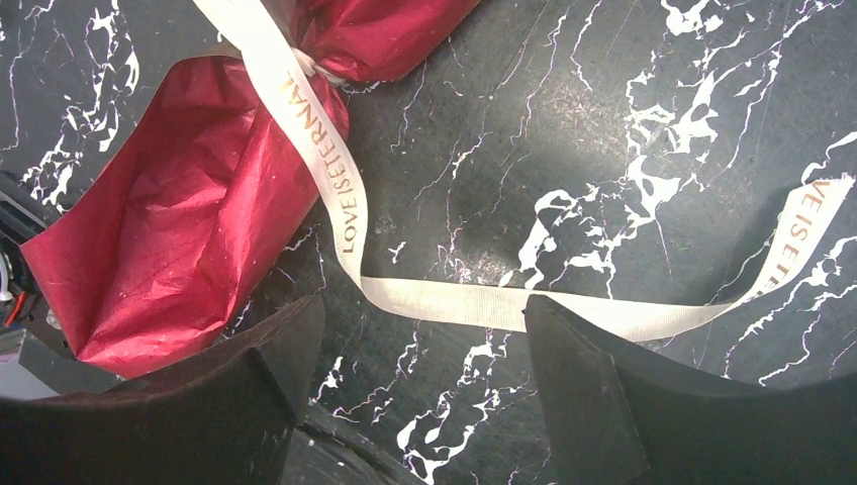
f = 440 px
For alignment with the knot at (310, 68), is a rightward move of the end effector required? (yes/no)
no
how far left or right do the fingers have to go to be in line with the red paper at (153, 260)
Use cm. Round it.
left by 13 cm
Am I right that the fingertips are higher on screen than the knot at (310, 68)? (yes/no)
no
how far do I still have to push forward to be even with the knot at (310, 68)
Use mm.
124 mm
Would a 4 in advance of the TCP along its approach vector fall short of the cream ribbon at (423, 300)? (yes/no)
no
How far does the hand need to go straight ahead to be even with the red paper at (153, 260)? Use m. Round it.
0.05 m
